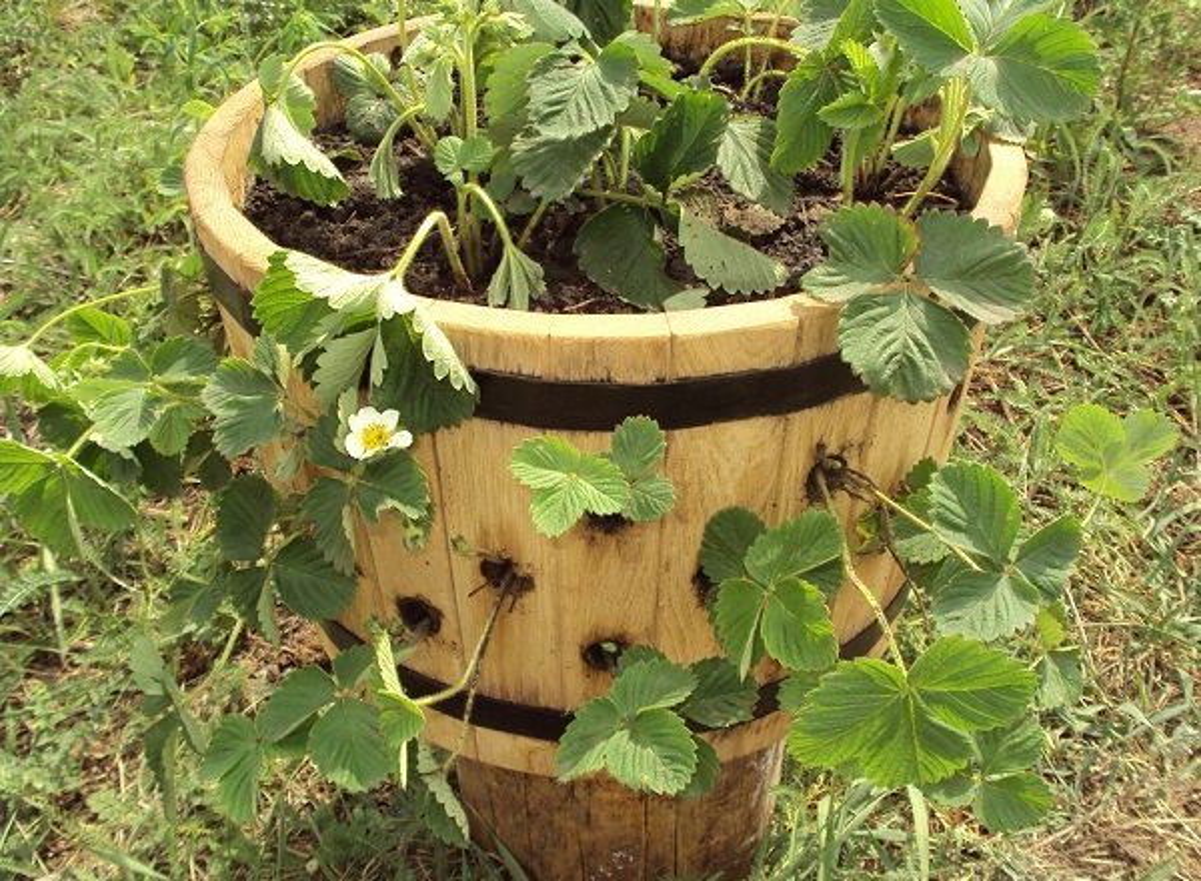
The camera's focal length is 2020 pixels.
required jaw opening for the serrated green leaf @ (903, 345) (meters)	0.062
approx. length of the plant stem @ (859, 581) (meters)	0.106
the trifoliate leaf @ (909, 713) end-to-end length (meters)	0.115
